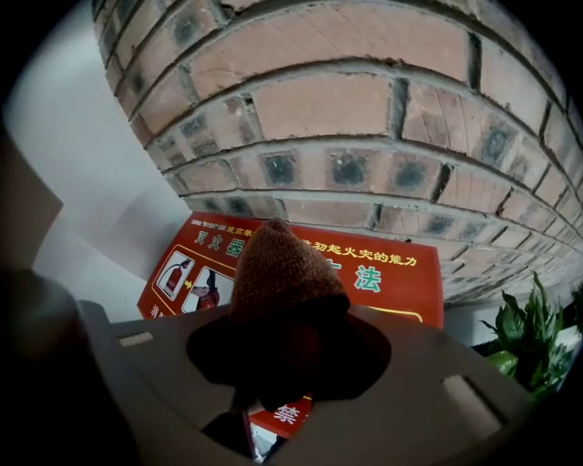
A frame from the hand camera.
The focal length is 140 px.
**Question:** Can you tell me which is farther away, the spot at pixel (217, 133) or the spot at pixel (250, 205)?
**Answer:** I'd go with the spot at pixel (250, 205).

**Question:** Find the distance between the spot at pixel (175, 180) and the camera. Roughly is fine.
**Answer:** Around 20 centimetres.

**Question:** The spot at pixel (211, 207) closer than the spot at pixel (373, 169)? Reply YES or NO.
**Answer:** NO.

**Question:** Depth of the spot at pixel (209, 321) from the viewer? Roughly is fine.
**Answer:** 7 centimetres from the camera.

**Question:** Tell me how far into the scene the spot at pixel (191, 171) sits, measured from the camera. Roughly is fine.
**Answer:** It's 18 centimetres away.

